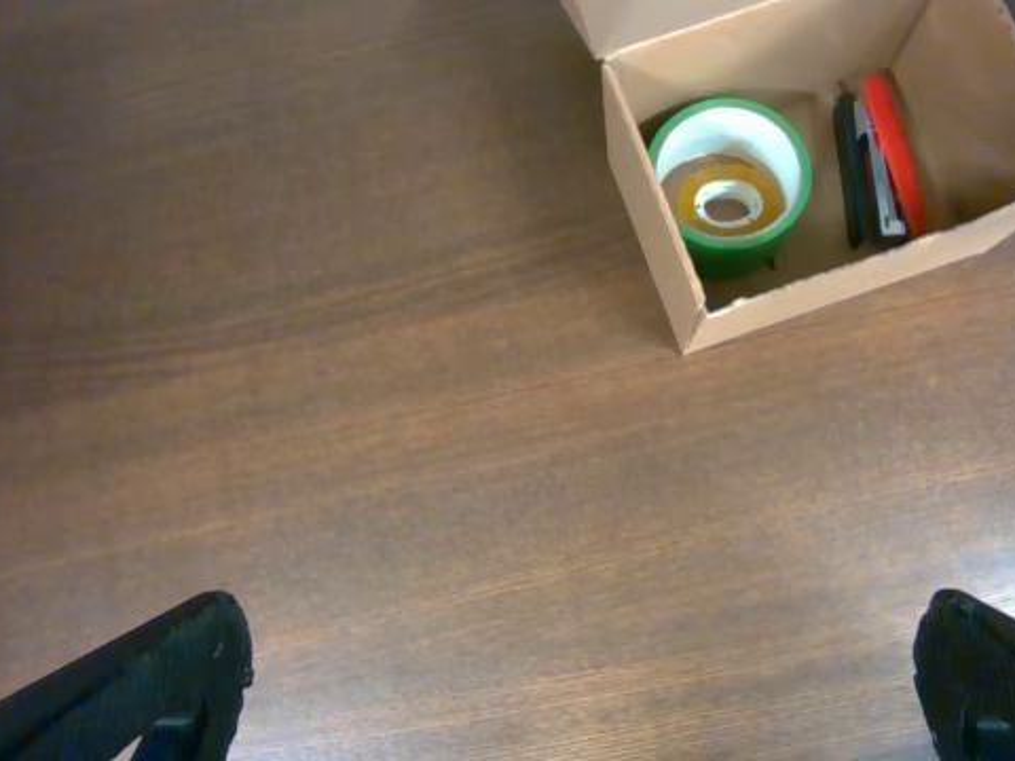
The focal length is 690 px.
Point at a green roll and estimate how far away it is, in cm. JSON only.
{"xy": [726, 130], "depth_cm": 38.8}
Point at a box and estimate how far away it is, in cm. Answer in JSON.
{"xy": [772, 51], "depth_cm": 38.2}
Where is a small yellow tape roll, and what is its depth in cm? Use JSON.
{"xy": [730, 180], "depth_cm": 41.1}
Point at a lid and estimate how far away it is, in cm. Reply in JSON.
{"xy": [610, 30], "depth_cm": 35.0}
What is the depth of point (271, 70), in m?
0.465
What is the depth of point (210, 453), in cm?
41.7
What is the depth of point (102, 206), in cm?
45.3
